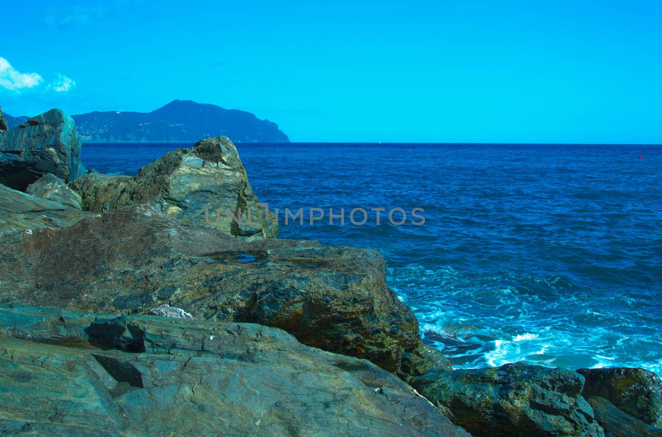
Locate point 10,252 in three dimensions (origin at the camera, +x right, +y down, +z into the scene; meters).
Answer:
(-3.49, 0.38, 5.73)

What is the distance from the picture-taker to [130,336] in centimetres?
389

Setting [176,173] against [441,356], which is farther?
[176,173]

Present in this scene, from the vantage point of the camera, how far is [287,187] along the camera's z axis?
27.3 metres

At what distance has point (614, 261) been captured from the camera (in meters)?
14.1

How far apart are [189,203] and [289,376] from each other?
7.46 metres

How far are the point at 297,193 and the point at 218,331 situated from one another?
21358 mm

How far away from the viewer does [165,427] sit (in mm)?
3086

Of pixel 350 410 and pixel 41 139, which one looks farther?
pixel 41 139

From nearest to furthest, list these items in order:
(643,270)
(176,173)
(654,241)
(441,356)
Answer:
1. (441,356)
2. (176,173)
3. (643,270)
4. (654,241)

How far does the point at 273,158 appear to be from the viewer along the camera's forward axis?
58.4 meters

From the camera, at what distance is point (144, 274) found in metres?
5.54

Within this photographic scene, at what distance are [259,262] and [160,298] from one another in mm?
1143

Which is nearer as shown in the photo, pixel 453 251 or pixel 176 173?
pixel 176 173

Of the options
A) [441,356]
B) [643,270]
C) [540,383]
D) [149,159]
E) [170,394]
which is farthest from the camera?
[149,159]

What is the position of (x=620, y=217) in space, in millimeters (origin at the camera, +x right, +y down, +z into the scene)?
(10985, -56, 20753)

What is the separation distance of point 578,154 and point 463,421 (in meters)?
84.6

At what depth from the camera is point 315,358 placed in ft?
13.3

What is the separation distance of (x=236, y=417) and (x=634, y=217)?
21.3 meters

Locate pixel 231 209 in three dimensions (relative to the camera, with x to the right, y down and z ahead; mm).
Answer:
(-2098, -181, 11209)

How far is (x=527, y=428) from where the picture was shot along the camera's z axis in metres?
4.86

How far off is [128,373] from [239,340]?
2.71 ft

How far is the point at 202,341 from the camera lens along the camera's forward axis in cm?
386
